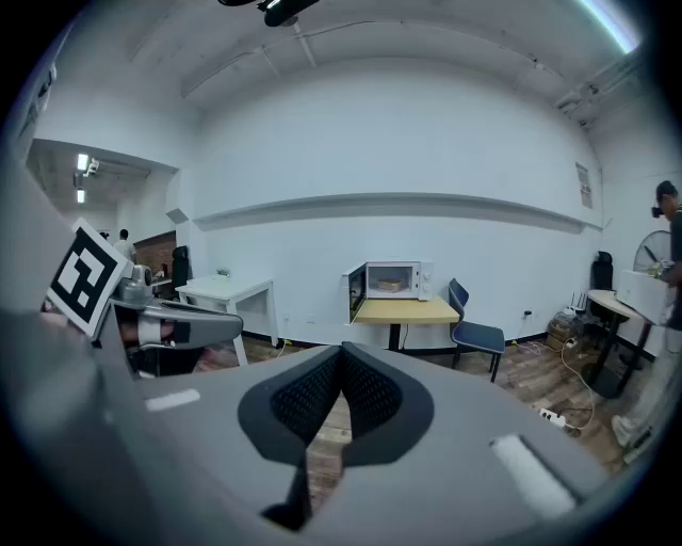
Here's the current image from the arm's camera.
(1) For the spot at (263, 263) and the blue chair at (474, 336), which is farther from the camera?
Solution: the spot at (263, 263)
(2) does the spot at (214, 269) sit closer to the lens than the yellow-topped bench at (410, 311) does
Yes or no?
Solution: no
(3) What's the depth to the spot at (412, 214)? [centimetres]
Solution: approx. 128 centimeters
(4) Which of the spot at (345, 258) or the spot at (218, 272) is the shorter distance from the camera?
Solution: the spot at (345, 258)
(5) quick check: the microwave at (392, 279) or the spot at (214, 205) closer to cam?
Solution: the microwave at (392, 279)
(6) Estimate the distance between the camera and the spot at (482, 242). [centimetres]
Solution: approx. 117 centimeters
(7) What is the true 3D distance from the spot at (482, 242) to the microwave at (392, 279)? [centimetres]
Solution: approx. 96 centimeters
